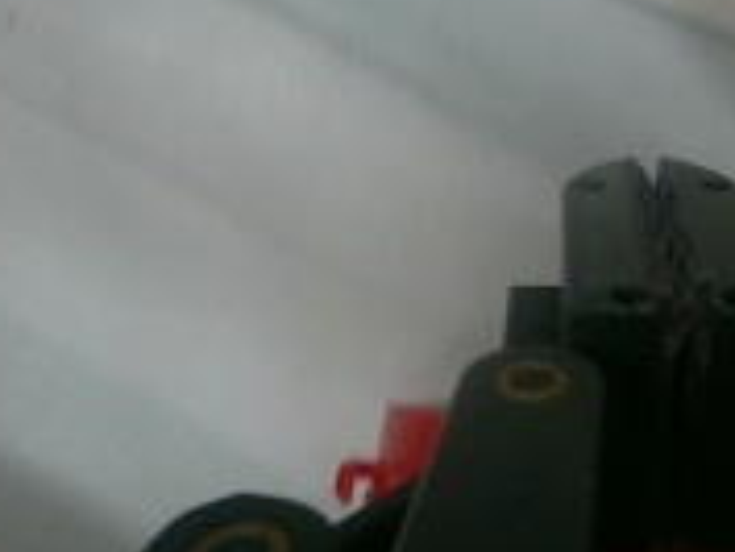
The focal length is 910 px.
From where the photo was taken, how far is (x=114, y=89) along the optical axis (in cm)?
16.8

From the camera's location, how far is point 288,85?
0.544 ft

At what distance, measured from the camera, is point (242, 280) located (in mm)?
163

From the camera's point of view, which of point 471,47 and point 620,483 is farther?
point 471,47

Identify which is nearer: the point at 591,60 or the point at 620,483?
the point at 620,483

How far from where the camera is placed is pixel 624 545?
0.256ft

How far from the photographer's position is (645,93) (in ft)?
0.52

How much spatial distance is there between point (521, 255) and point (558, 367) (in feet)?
0.28

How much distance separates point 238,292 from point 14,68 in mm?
56

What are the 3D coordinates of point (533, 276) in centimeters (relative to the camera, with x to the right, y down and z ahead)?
(2.9, 0.0, 15.8)

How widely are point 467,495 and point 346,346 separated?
0.10m

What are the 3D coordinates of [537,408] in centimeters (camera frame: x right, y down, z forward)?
(1.3, 1.0, 7.0)

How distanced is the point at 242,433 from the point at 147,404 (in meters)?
0.02

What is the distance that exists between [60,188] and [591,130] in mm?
93

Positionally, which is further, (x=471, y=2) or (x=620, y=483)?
(x=471, y=2)

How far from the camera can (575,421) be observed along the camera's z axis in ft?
0.22

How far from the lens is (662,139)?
0.16 m

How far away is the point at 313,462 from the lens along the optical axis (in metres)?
0.16

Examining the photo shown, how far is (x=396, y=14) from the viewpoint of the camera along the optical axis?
0.17 m

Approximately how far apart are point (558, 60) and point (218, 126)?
0.204 ft

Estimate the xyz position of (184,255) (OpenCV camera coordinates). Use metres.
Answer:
(-0.030, -0.004, 0.164)
